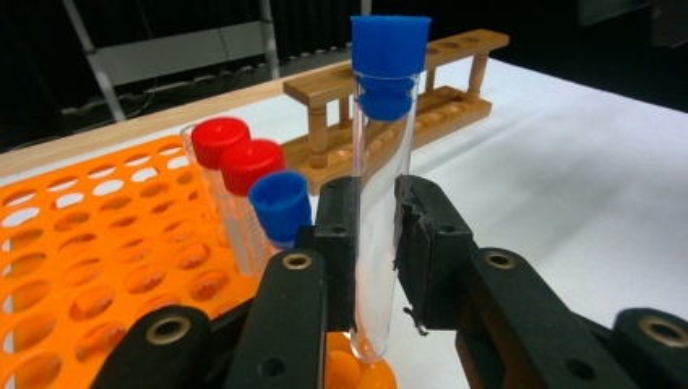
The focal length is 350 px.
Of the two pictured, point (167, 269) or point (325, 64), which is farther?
point (325, 64)

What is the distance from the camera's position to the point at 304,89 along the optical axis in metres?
0.242

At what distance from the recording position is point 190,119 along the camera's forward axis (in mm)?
439

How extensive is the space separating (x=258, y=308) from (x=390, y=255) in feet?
0.121

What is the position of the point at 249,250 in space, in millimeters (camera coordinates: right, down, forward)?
(-37, 22, 138)

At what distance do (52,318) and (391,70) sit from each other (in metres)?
0.175

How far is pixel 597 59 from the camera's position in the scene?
809 mm

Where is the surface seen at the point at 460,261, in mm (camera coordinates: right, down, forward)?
(24, 14, 74)

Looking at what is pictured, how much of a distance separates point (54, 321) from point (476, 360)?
6.72 inches

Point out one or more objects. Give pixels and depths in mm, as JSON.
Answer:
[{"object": "blue cap", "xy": [390, 49], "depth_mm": 59}, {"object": "orange rack", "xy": [83, 235], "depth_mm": 188}]

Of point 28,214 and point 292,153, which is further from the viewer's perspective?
point 292,153

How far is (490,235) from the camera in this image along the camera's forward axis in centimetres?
25.1

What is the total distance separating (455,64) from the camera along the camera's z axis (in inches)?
20.89

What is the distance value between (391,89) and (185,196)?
0.182m

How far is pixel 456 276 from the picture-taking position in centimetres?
7.5

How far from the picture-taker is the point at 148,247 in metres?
0.181

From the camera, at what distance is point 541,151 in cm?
33.8
